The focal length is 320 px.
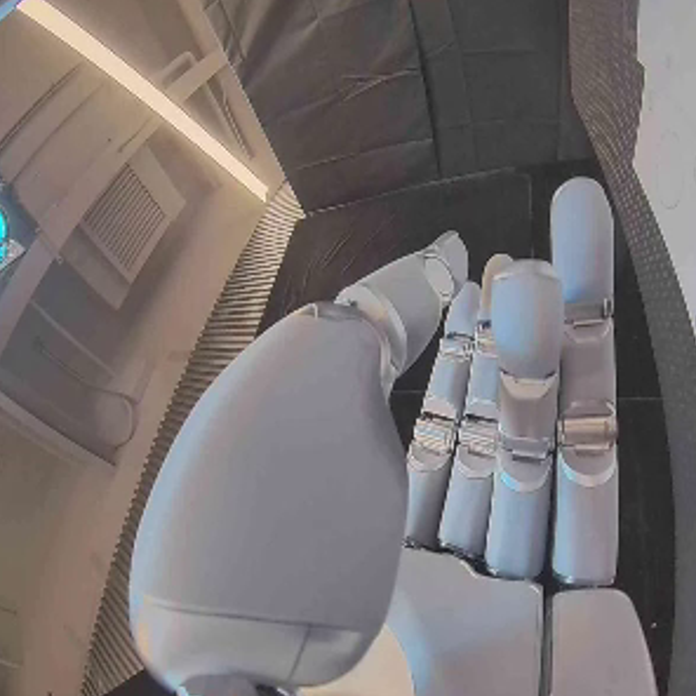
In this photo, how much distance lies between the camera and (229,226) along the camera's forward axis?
1.949 meters

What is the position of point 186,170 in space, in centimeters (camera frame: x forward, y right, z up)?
(185.8, -106.8, 93.3)

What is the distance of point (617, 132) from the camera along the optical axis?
28.6cm

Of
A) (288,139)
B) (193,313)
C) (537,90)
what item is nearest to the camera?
(537,90)

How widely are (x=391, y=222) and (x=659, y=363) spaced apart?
1.081 meters

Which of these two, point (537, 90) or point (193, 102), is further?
point (193, 102)

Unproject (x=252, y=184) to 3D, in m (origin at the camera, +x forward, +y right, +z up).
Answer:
(1.804, -0.580, 0.787)

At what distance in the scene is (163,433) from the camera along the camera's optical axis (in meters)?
1.387

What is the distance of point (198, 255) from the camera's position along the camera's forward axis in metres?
1.805

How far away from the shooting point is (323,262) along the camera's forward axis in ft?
4.268

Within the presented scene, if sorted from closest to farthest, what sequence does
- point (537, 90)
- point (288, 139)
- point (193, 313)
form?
point (537, 90)
point (288, 139)
point (193, 313)

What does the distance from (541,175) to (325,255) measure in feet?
2.887

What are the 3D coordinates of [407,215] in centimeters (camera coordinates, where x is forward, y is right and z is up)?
(118.6, 22.8, 41.4)

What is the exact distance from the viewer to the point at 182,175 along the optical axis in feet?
6.007

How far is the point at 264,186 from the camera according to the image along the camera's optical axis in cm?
188.8

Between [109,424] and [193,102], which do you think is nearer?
[109,424]

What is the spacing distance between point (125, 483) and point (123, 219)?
111.3 centimetres

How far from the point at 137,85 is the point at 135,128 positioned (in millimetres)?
436

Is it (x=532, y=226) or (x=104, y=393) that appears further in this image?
(x=104, y=393)

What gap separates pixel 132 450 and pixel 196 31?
101.61 inches

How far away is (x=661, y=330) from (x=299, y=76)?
4.369ft

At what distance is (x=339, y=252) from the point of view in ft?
4.196

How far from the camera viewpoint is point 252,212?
2038 millimetres
